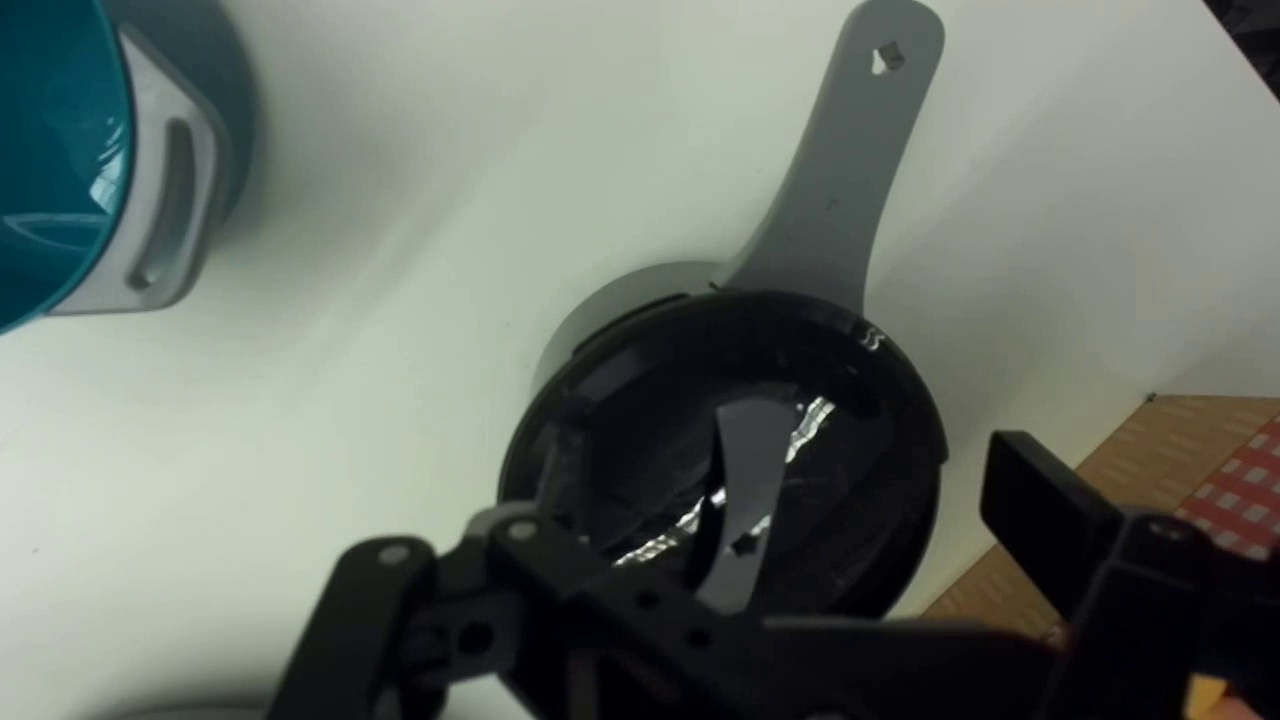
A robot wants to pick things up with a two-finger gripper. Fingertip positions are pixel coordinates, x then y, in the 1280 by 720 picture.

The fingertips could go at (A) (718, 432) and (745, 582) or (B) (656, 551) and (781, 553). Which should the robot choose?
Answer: B

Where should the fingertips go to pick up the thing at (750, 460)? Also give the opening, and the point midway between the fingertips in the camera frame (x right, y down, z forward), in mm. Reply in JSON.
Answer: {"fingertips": [[635, 497], [832, 512]], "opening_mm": 49, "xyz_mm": [22, 34, 177]}

